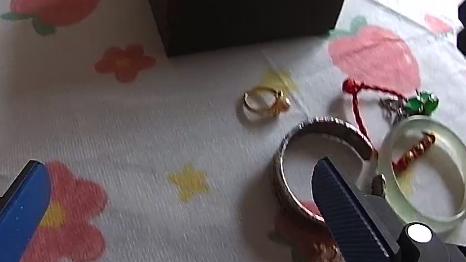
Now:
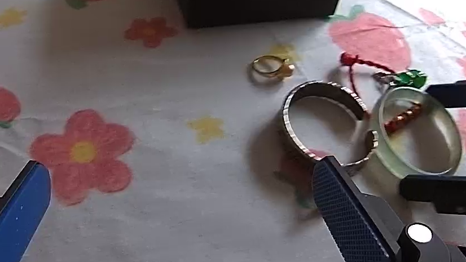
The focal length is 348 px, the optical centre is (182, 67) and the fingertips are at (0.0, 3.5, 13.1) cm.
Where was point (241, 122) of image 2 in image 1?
[230, 173]
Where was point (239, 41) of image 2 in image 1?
[227, 70]
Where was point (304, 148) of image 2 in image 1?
[303, 201]
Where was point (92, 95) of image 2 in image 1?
[60, 144]
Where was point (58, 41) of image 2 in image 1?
[24, 77]
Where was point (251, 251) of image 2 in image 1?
out of view
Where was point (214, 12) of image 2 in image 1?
[197, 36]
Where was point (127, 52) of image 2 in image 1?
[99, 88]
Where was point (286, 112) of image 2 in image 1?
[282, 158]
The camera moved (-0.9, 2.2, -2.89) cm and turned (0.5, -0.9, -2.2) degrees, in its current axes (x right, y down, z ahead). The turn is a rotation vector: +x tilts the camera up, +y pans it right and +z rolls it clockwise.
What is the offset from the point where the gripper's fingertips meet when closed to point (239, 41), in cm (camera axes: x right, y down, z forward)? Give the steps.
Same point in image 1: (227, 70)
Lens distortion: small
Corrected for the turn = (227, 70) rotated by (-0.5, 0.9, 2.2) degrees = (232, 75)
Parallax in y = 75 - 41 = 34 px
Pixels from centre = 75 - 67 = 8 px
Depth = (focal length * move down - pixels from centre * move ahead) / parallax = (348 * 2.2 - 8 * (-2.89)) / 34 = (765.6 - (-23.12)) / 34 = 788.72 / 34 = 23.2 cm
Right of the camera = (x - centre x) * depth / focal length = (239 - 182) * 23.2 / 348 = 3.8 cm
Down from the camera = (y - centre y) * depth / focal length = (41 - 67) * 23.2 / 348 = -1.7 cm
Offset = (right, down, depth) - fingertips = (3.8, -1.7, 23.2) - (0.0, 3.5, 13.1) = (3.8, -5.2, 10.1) cm
Between the fingers? no
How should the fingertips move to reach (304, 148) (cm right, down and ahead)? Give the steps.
Same point in image 1: (303, 201)
Lens distortion: too large to triangulate
Depth by eye: about 15.8 cm
Right of the camera: about 6.0 cm
Down from the camera: about 3.9 cm
Offset = (right, down, depth) - fingertips = (6.0, 3.9, 15.8) - (0.0, 3.5, 13.1) = (6.0, 0.4, 2.7) cm
Between the fingers? no
